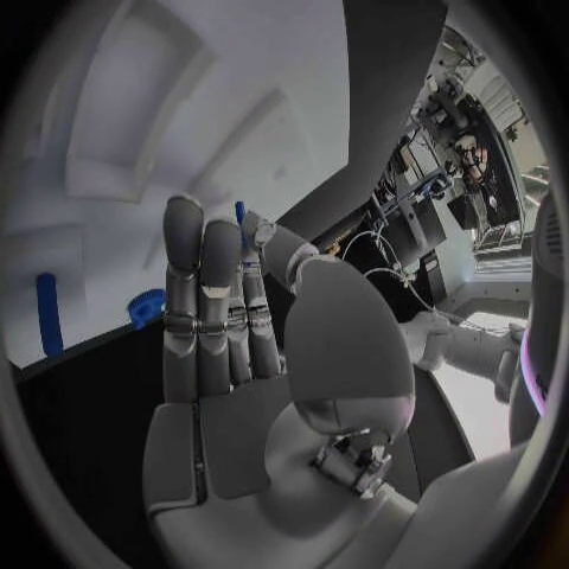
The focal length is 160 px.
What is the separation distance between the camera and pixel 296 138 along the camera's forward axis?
0.11m

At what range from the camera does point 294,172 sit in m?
0.15

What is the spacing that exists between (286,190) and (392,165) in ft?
4.43

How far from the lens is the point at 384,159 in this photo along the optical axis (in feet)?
0.79

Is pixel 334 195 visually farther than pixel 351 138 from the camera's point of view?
Yes

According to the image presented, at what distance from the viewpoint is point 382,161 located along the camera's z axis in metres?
0.25

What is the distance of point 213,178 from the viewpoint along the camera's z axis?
0.10 meters

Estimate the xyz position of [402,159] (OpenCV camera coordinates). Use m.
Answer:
(0.898, -0.738, 0.830)

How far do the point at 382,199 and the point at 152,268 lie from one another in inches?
75.01

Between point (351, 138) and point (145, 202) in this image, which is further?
point (351, 138)

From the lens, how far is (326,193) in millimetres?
259

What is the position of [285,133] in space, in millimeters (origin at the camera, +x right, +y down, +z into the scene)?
(4, -90, 98)

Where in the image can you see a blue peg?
(48,315)

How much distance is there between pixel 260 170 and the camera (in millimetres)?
119

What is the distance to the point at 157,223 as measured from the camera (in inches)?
3.88

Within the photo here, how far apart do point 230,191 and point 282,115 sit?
6.4 cm

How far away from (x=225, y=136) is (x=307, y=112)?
61mm

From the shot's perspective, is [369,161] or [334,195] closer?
[369,161]
